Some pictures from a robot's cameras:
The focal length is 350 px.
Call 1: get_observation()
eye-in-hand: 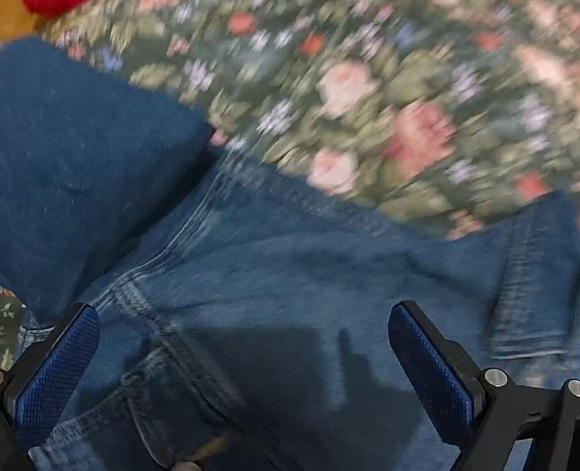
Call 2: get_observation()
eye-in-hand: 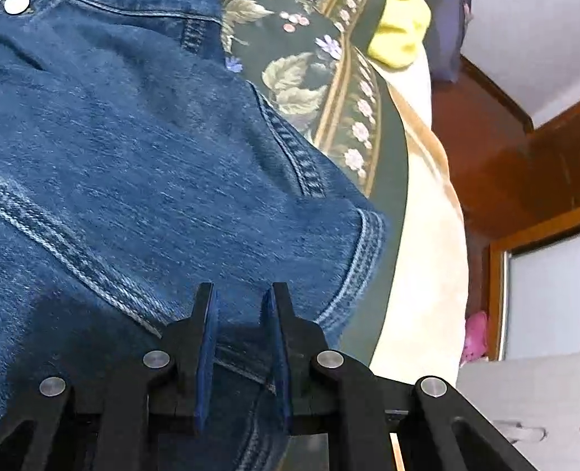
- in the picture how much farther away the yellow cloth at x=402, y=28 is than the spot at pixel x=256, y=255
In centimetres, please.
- 19.6 centimetres.
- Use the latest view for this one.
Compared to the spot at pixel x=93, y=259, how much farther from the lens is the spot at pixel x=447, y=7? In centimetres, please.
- 97.6 centimetres.
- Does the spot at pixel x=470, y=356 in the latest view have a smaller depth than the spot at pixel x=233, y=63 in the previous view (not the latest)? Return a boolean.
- False
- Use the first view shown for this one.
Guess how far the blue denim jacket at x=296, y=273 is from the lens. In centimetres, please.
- 20.3 centimetres.
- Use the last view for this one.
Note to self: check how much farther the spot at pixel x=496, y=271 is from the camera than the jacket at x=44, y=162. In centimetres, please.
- 98.2 centimetres.
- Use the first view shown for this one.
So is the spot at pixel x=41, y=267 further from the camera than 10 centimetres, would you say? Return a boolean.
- True
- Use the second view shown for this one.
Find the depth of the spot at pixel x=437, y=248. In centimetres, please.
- 21.5 centimetres.
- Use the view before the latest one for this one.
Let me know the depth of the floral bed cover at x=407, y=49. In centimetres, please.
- 23.2 centimetres.
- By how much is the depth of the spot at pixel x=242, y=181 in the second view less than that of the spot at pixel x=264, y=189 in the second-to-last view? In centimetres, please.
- 9.4 centimetres.
